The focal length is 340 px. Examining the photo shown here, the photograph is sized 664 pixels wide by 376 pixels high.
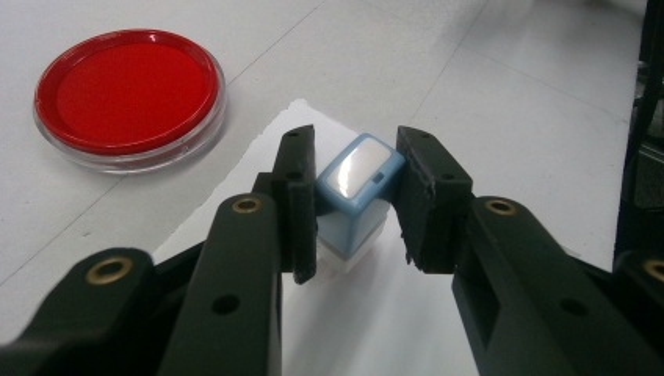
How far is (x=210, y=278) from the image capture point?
5.5cm

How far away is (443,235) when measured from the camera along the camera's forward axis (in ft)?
0.270

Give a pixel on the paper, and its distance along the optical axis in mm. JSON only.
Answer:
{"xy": [368, 312], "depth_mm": 127}

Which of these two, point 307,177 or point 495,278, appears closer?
point 495,278

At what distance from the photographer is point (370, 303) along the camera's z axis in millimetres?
129

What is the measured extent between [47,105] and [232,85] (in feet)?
0.260

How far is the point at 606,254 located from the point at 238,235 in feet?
0.544

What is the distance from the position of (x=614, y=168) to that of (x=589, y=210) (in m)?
0.036

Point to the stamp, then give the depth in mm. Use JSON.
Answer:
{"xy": [356, 195], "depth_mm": 91}

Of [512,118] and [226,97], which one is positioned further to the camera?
[512,118]

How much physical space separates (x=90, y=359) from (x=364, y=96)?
166 mm

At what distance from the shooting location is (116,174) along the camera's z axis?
146 millimetres

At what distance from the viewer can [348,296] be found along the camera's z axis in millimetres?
129

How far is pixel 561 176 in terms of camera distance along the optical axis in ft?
0.560

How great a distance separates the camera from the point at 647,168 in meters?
0.997

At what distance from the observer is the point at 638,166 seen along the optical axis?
3.271 ft

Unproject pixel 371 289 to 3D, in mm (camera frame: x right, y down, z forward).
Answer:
(15, 39, 132)

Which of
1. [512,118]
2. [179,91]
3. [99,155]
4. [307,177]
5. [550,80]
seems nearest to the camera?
[307,177]

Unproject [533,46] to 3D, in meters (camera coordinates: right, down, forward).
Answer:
(0.134, -0.095, 0.225)
